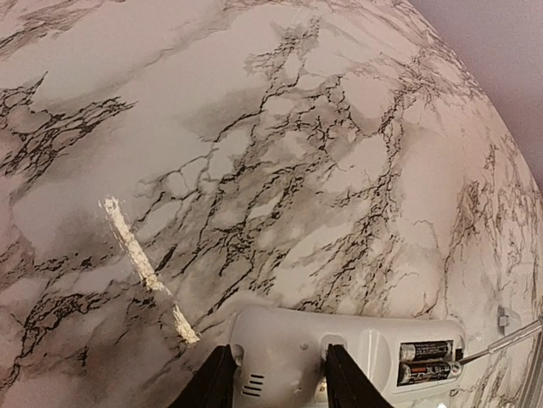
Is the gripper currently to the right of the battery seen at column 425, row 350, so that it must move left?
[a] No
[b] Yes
[a] No
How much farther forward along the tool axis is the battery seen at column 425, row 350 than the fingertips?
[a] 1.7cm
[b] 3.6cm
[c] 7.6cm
[a] 1.7cm
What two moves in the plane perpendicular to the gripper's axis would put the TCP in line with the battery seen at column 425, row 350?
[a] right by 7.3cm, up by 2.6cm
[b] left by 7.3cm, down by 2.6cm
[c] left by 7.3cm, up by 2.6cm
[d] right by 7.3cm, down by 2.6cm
[d] right by 7.3cm, down by 2.6cm
